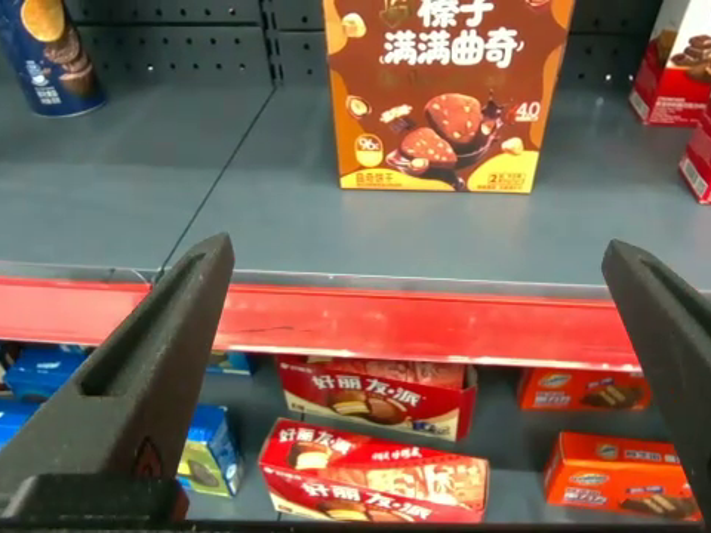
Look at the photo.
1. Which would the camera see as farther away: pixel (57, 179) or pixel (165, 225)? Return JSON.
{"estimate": "pixel (57, 179)"}
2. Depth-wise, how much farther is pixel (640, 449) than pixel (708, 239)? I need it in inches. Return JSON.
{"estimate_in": 9.0}
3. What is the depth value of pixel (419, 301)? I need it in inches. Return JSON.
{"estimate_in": 10.7}
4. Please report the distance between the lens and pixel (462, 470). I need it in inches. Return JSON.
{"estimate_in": 19.8}
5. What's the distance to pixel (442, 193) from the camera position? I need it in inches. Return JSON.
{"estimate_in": 13.6}
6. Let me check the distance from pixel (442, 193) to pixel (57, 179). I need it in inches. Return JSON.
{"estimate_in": 11.7}
